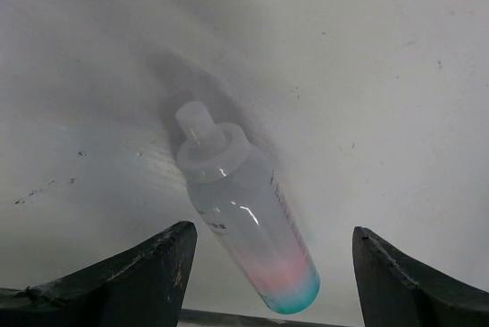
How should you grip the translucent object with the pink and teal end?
Gently around its body, without squeezing hard
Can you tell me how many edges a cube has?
Twelve edges
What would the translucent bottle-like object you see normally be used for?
Holding and dispensing liquid
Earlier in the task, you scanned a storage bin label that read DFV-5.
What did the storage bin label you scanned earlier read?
The storage bin label read DFV-5.
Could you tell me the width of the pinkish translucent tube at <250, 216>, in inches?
1.6
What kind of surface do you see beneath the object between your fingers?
A plain, slightly marked pale surface
